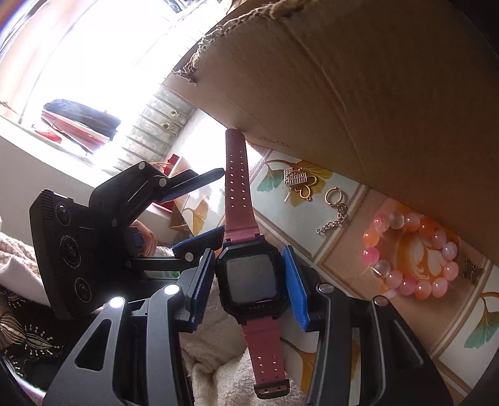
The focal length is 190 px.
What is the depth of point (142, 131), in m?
1.996
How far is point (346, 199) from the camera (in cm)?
11.0
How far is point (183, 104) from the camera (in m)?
2.105
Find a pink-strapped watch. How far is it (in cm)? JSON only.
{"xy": [250, 269], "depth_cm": 12.2}
